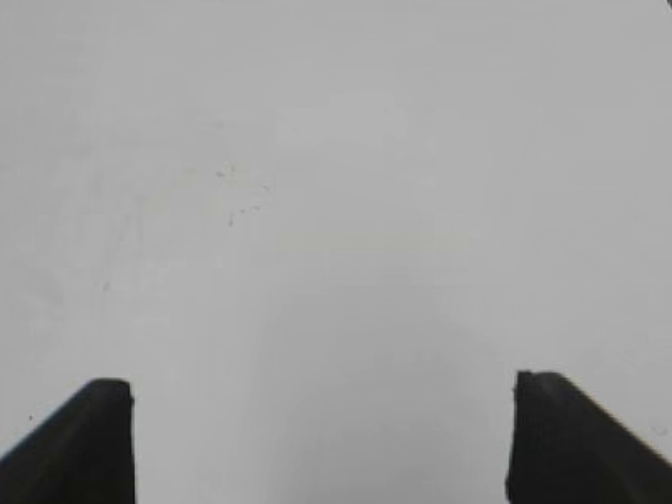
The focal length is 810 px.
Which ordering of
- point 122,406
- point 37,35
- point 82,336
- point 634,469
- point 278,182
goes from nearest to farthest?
point 634,469 < point 122,406 < point 82,336 < point 278,182 < point 37,35

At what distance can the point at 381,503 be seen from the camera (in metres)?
0.362

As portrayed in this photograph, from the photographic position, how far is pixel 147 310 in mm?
423

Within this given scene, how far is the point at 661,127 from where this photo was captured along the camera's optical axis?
20.14 inches

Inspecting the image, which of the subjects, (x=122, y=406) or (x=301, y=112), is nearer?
(x=122, y=406)

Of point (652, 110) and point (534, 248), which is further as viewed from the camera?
point (652, 110)

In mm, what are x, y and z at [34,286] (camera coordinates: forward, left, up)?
(432, 159, -18)

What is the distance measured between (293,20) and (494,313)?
0.884 ft

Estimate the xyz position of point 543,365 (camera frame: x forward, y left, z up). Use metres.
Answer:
(0.406, -0.103, -0.056)

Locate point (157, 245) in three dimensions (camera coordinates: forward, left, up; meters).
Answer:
(0.449, 0.098, 0.004)

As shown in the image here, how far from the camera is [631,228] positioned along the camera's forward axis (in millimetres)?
461

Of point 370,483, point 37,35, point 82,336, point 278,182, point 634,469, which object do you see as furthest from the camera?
point 37,35

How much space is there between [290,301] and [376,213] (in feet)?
0.254

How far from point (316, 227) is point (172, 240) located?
0.081 meters

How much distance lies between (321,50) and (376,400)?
264 mm

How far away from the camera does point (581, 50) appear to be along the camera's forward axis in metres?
0.557

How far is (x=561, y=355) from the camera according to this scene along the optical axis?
0.410 meters

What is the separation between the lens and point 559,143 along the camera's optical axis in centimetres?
50.2

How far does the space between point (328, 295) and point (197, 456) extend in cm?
10.9

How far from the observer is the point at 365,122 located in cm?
51.1

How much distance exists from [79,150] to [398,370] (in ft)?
0.783

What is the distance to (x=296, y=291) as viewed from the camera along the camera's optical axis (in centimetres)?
43.2
